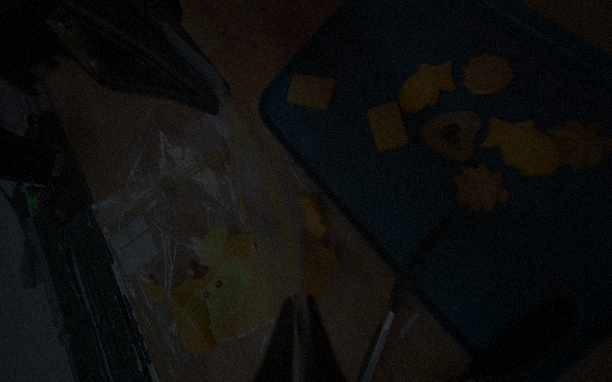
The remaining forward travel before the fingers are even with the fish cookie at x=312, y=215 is 14 centimeters.
